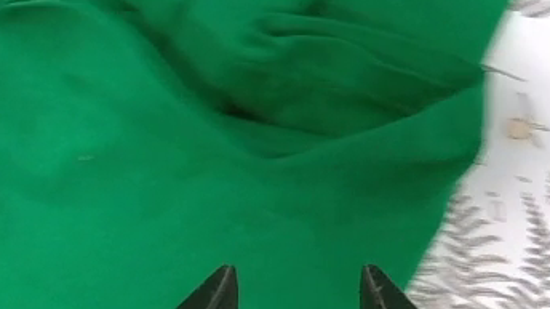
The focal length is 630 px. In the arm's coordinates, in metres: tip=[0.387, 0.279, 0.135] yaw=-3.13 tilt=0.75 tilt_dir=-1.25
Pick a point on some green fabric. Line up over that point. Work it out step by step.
Green fabric: at (192, 48)
Where the gripper would land: (372, 204)
Gap right in the picture ~ -0.076 m
Gap up in the picture ~ 0.061 m
Picture right, in the arm's axes = (cos(yaw), sin(yaw)) = (cos(-3.13), sin(-3.13)) = (-1.000, -0.012)
Picture up, in the arm's axes = (-sin(yaw), cos(yaw)) = (0.012, -1.000)
Move = gap right * picture right + gap up * picture up = -0.076 * (-1.000, -0.012) + 0.061 * (0.012, -1.000) = (0.077, -0.060) m
New position = tip + move = (0.387, 0.279) + (0.077, -0.060) = (0.464, 0.219) m
Length of the move = sqrt(0.077**2 + (-0.060)**2) = 0.098 m
Lined up before the move (within 0.02 m)? 0.098 >= 0.02, so no
